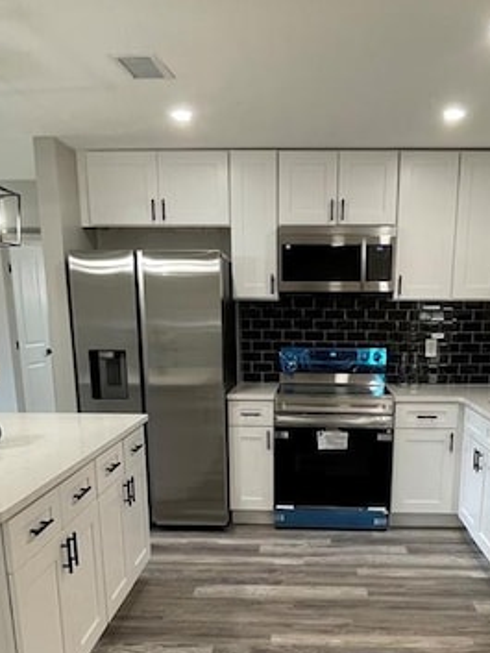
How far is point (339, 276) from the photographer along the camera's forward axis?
168 inches

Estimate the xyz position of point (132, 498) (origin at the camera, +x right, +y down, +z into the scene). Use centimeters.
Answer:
(-59, 93, 314)

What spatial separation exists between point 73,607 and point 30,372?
13.0ft

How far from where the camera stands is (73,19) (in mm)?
2532

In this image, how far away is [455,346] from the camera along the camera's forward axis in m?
4.56

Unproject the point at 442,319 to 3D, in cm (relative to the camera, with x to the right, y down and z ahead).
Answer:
(148, 0, 456)

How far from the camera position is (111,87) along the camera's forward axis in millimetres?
3264

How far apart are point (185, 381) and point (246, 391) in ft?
1.44

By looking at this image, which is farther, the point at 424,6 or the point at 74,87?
the point at 74,87

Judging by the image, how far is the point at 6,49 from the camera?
9.28ft

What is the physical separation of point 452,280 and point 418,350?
58 cm

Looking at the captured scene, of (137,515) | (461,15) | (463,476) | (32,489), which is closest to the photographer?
(32,489)

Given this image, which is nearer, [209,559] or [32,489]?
[32,489]

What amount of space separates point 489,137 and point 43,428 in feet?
10.2

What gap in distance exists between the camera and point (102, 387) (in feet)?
13.9

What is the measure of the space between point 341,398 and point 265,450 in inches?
24.4

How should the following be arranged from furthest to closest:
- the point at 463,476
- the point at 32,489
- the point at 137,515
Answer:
the point at 463,476
the point at 137,515
the point at 32,489

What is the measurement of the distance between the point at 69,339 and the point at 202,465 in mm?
1203

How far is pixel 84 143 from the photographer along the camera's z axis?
4358mm

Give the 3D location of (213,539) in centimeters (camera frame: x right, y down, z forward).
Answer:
(-21, 145, 392)

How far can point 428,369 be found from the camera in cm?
456

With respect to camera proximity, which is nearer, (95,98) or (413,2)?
(413,2)

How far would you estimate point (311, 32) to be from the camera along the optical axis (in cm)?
256
